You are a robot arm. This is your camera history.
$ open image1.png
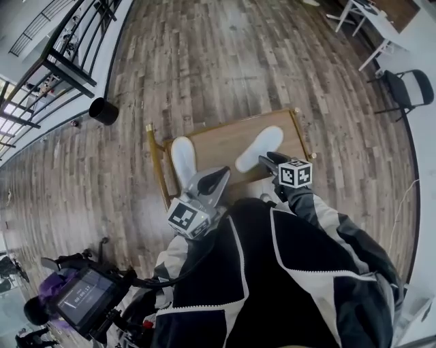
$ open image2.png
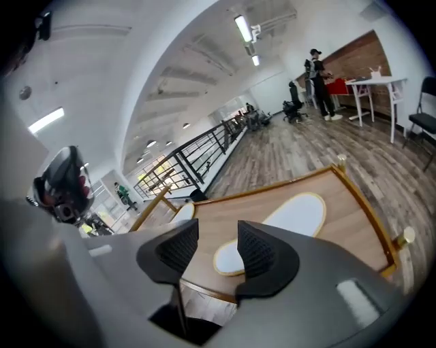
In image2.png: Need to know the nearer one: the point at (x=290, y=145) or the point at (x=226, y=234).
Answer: The point at (x=226, y=234) is closer to the camera.
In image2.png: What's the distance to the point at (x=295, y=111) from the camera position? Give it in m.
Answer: Looks like 2.58 m.
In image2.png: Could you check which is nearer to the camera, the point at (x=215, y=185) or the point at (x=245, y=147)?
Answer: That would be the point at (x=215, y=185).
